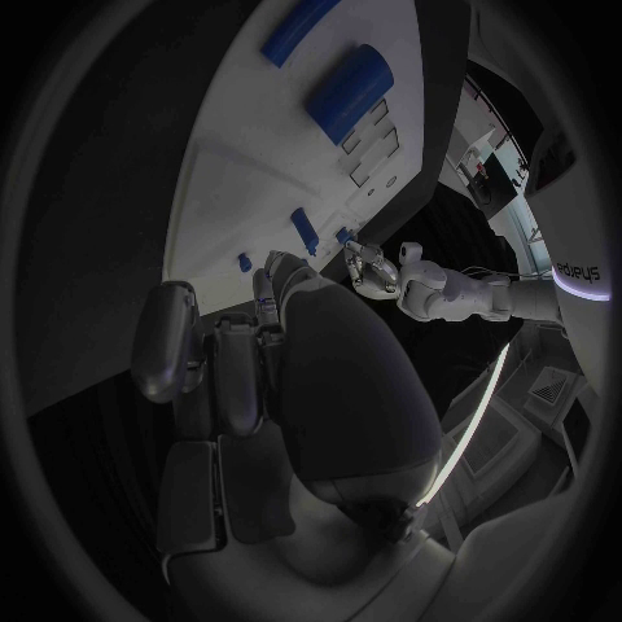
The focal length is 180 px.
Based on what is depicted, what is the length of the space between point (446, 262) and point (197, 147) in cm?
174.7

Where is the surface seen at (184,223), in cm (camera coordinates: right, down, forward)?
(-8.6, -4.9, 9.9)

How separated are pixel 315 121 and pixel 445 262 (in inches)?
65.84

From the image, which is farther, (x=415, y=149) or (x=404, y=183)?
(x=404, y=183)

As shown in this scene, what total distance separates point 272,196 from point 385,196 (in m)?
0.262

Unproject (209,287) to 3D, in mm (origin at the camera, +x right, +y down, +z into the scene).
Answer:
(-125, -25, 203)

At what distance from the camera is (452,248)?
3.903ft

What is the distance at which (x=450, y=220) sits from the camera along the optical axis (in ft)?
3.767

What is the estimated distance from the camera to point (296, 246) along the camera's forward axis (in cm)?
24.9

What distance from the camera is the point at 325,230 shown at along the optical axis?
0.911 feet

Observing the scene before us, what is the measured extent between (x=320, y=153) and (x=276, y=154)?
0.158ft

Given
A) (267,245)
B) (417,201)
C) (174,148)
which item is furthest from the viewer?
(417,201)

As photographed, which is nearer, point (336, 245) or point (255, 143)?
point (255, 143)

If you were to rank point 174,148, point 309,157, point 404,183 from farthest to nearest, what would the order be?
point 404,183, point 309,157, point 174,148

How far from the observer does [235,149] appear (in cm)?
9.2

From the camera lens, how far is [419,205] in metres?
0.543

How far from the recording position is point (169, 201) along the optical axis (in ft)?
0.304

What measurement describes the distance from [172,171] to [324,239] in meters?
0.257

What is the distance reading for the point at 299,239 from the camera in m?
0.236

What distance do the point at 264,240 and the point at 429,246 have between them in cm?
154.0

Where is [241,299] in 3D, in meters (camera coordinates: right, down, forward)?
(-0.117, -0.016, 0.300)

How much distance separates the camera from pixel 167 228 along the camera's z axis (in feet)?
0.350

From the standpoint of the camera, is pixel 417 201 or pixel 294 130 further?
pixel 417 201
